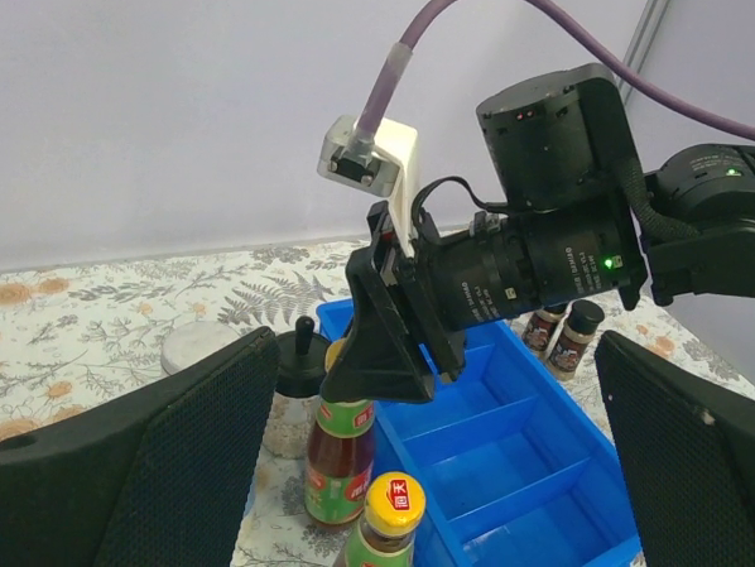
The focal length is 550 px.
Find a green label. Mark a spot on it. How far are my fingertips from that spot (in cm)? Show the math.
Where the fingertips would meet: pixel (439, 338), depth ≈ 14.9 cm
Green label: pixel (345, 418), depth ≈ 37.4 cm
Forward = object depth − fingertip depth = 37.4 − 14.9 = 22.5 cm
Right of the fingertips ≈ -6.8 cm
Down from the fingertips ≈ 8.4 cm
Straight-line distance = √(forward² + right² + down²) = √(22.5² + (-6.8)² + 8.4²) = 25.0 cm
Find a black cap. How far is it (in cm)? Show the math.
Position in the image: (301, 376)
Edges: (303, 316), (303, 397)
Apparent size = 397 − 316 = 81 px
Real size ≈ 7.0 cm
Distance = focal length × real size / apparent size = 550 × 7.0 / 81 = 47.5 cm
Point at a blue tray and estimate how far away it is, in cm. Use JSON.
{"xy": [501, 447], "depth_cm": 57.9}
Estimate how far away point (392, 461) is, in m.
0.46
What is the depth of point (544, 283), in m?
0.29
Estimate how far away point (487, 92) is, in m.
0.84
